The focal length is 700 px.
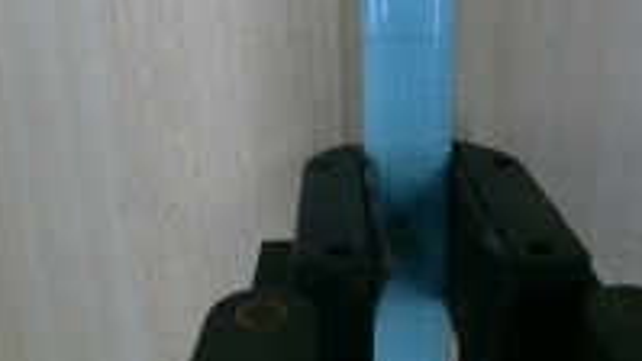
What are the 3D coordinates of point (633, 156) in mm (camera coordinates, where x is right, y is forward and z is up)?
(48, 105, 4)

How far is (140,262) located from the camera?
11.6 centimetres

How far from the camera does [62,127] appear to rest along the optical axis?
4.31 inches

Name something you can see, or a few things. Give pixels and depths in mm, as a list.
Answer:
- blue handle (404,88): 84 mm

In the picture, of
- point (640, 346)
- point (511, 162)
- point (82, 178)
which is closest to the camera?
point (640, 346)

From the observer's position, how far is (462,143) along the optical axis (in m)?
0.104

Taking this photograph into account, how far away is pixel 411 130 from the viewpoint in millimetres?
85

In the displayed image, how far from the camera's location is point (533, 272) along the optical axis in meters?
0.069

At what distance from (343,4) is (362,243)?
4.3cm

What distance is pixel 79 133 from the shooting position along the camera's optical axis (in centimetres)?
11.0

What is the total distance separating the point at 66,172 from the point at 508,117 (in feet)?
0.226

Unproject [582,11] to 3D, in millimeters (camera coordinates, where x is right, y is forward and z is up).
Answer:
(38, 98, 24)

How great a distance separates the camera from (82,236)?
0.115 m

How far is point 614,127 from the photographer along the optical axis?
0.104 m

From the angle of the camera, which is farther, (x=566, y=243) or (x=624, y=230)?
(x=624, y=230)

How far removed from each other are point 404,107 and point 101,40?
1.92 inches

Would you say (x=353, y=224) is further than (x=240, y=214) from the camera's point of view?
No
